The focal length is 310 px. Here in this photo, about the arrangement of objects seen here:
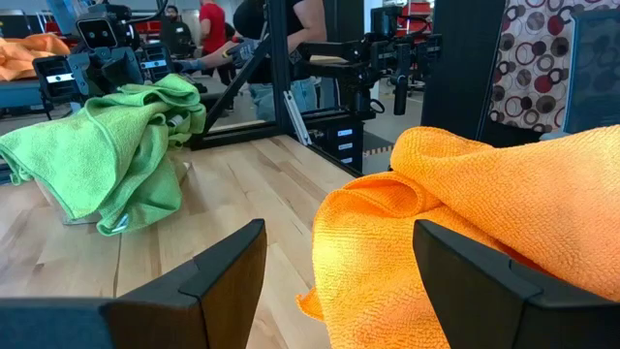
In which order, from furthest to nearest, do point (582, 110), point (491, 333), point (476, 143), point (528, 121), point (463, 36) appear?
point (463, 36) → point (528, 121) → point (582, 110) → point (476, 143) → point (491, 333)

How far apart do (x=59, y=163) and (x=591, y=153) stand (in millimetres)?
488

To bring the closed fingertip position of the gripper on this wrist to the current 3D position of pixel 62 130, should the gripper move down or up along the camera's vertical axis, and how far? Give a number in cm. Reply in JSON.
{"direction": "up", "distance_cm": 7.7}

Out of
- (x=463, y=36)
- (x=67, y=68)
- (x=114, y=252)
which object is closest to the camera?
(x=114, y=252)

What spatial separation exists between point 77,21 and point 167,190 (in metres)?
0.301

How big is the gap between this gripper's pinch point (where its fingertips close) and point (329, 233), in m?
0.083

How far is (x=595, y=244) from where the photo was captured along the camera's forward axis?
132 mm

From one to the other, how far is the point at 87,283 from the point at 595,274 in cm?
42.1

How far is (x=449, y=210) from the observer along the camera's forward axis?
0.170 m

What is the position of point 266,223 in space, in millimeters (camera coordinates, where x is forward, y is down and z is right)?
(429, 63, -63)

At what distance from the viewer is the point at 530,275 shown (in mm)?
66

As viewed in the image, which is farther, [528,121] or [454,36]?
[454,36]

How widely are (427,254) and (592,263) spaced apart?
94 mm

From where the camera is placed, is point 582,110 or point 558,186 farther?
point 582,110

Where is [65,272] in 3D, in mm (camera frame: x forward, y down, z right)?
(350, 107, -279)

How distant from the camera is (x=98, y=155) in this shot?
0.363m

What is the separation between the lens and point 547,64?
73.74 inches

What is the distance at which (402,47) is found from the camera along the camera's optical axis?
72.7cm

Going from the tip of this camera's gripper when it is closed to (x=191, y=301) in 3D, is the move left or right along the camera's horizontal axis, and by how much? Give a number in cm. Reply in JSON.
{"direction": "left", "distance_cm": 3.2}

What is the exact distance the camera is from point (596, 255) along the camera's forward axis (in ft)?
0.434

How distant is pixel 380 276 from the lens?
6.28 inches

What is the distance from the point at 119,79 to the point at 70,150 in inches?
5.98

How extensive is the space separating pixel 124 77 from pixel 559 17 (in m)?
2.254

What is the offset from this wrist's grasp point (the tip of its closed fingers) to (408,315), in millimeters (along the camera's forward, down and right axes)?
(35, 45, 34)

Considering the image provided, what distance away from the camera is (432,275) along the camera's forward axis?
0.304 feet

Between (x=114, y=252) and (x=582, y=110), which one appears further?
(x=582, y=110)

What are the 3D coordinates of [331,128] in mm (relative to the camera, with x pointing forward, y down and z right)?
(872, -136, 52)
